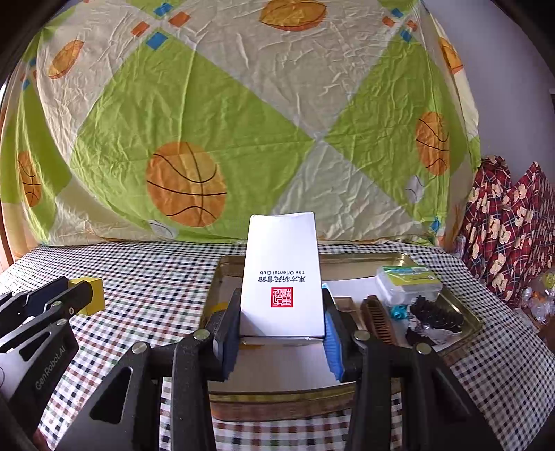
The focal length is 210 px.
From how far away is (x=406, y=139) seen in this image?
1.223 ft

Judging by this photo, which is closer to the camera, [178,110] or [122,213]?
[178,110]

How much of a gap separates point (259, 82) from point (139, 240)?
41.0 centimetres

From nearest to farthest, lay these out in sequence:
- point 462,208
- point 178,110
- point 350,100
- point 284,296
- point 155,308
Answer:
point 284,296, point 155,308, point 178,110, point 350,100, point 462,208

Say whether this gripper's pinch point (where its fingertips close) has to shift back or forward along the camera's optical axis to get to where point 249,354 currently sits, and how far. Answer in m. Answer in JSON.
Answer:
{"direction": "forward", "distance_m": 0.057}

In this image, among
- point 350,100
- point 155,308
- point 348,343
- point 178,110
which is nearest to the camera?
point 348,343

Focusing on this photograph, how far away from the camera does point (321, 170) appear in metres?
0.38

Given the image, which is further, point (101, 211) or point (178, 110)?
point (101, 211)

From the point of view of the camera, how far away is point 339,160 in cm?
37.4

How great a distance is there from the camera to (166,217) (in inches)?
14.38

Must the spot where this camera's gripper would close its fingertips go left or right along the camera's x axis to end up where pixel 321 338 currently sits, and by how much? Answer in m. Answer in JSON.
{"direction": "right", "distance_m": 0.018}

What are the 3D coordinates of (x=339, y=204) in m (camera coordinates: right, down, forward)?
(0.117, -0.067, 0.406)

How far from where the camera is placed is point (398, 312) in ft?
0.73

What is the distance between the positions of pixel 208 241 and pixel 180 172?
155 millimetres

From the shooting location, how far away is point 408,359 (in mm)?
62

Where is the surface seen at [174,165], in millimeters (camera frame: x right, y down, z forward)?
(-186, -129, 329)

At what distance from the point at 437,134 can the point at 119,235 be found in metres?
0.79

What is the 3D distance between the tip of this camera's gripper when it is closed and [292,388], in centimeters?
9.9

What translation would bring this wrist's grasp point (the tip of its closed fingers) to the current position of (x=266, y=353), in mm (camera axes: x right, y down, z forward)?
(-14, 76, 60)

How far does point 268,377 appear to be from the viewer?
0.538ft

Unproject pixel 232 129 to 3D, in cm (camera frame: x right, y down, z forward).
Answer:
(-8.0, -18.6, 32.5)

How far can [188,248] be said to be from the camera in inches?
15.88

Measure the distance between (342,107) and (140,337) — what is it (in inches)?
18.82

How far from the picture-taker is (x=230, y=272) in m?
0.29

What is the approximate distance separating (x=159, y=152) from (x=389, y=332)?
43.8 centimetres

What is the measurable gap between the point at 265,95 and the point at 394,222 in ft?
1.24

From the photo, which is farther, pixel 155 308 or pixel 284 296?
pixel 155 308
